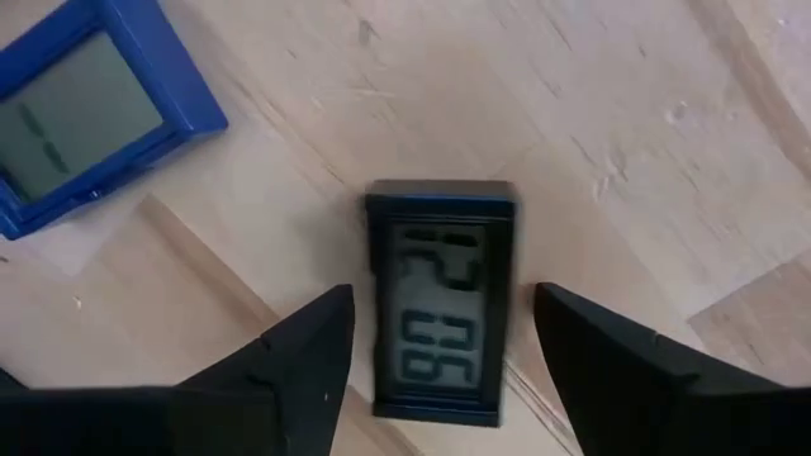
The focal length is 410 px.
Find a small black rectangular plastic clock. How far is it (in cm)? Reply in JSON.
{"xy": [441, 300], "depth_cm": 9.5}
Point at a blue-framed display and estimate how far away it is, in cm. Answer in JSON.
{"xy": [77, 108], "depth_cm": 8.9}
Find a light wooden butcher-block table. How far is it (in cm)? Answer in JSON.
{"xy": [608, 114], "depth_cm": 8.8}
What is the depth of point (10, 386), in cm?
13.7
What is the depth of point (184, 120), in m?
0.086
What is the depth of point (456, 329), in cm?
9.7
